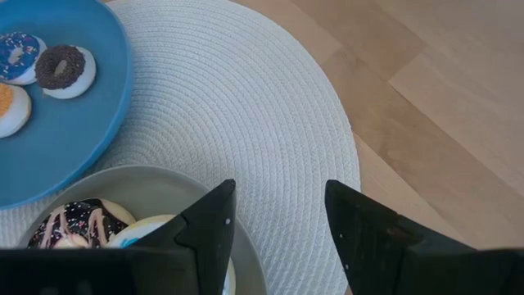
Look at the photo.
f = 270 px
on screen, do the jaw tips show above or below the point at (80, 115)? In the picture, the jaw tips are below the point at (80, 115).
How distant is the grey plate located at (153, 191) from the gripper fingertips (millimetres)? 132 mm in a straight line.
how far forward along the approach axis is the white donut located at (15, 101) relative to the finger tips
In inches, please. 4.9 in.
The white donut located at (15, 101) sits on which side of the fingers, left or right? I'd say left.
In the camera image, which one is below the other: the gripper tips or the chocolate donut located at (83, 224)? In the camera image, the chocolate donut located at (83, 224) is below the gripper tips.
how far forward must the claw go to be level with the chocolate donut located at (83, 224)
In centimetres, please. Around 4.9 cm to go.
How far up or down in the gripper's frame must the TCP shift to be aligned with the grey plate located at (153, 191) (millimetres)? The TCP, moving up or down in the gripper's frame to center on the grey plate located at (153, 191), needs to go 46 mm down.
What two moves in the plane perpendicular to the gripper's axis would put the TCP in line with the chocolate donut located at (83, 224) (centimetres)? The gripper should go 13.0 cm to the left and 5.3 cm down.
